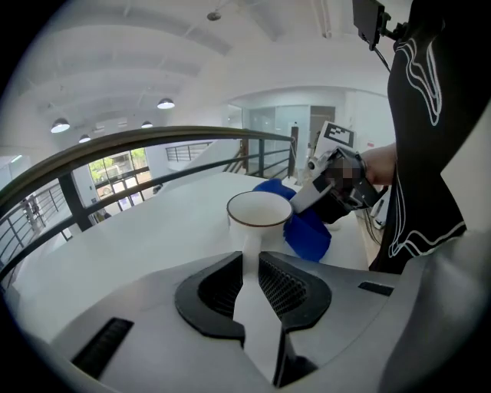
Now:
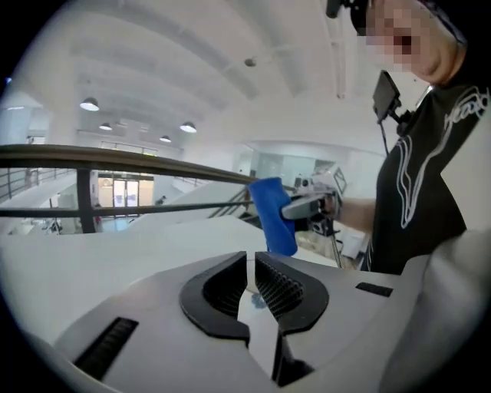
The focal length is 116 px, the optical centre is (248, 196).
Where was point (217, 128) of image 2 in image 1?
[196, 95]
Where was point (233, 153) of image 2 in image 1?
[220, 116]
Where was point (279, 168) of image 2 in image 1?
[273, 122]
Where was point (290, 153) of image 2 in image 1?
[281, 103]
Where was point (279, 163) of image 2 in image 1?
[272, 116]
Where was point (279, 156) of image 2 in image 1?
[270, 109]
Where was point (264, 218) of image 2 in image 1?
moved
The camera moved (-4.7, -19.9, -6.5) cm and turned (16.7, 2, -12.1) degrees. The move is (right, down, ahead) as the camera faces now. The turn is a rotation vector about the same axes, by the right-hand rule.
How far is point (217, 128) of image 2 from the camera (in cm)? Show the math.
Match in image 1: (196, 95)
Lens distortion: too large to triangulate
Depth by eye ≈ 465.8 cm
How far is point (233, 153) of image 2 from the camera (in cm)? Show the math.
Match in image 1: (220, 116)
Lens distortion: too large to triangulate
Depth by eye ≈ 462.6 cm
